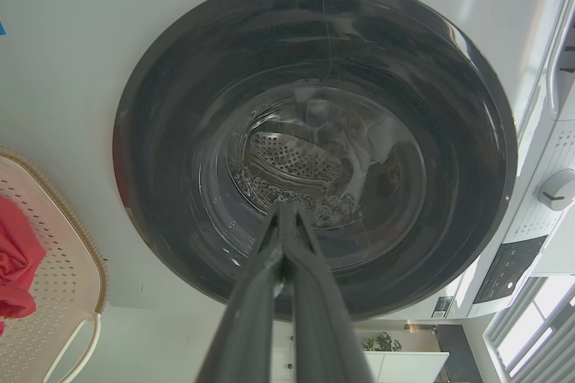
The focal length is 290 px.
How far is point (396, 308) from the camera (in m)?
0.434
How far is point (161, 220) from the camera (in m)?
0.387
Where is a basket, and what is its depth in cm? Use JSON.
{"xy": [77, 259], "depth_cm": 41.6}
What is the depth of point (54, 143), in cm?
36.9
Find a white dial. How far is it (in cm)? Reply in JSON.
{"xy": [560, 190], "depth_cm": 33.6}
